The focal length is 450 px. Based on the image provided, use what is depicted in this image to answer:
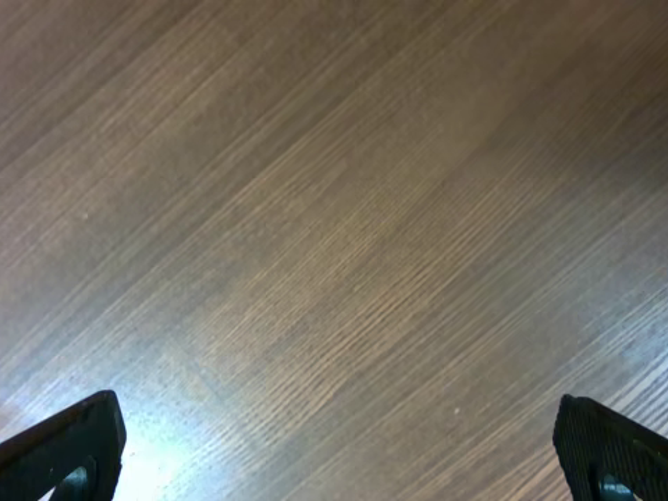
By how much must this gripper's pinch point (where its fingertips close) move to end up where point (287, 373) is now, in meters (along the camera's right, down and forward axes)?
(-0.033, 0.046, 0.201)

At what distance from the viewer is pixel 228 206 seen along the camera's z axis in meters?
0.30

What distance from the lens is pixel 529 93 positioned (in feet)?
0.93

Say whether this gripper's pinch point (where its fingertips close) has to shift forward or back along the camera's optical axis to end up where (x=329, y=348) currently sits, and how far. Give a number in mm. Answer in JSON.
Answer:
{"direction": "forward", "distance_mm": 198}

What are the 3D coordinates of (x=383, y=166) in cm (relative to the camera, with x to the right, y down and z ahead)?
(3.2, -5.5, 29.2)

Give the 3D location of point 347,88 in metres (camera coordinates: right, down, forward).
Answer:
(0.009, -0.107, 0.297)

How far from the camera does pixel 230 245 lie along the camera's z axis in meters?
0.30

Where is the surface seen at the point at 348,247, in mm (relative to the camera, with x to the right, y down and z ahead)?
(10, -2, 293)

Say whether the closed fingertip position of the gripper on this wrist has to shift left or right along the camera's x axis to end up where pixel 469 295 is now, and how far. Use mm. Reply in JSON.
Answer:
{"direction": "right", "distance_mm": 82}

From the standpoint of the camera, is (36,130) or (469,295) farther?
(36,130)

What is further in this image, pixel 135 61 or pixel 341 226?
pixel 135 61

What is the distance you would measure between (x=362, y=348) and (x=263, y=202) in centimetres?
11.5

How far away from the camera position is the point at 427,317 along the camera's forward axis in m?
0.28

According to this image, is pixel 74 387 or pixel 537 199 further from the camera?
pixel 74 387

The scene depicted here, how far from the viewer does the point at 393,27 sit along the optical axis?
29.5cm

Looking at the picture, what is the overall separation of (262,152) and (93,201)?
0.403 feet

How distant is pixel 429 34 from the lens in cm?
29.2

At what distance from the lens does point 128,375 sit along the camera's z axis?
1.013 ft

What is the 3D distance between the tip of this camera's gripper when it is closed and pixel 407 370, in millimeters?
200

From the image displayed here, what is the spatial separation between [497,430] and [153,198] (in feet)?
0.89

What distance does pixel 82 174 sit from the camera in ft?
1.04

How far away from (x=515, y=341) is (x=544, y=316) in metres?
0.02

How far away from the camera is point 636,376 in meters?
0.27

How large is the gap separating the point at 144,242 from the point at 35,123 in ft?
0.39

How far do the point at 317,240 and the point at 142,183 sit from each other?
0.13 meters
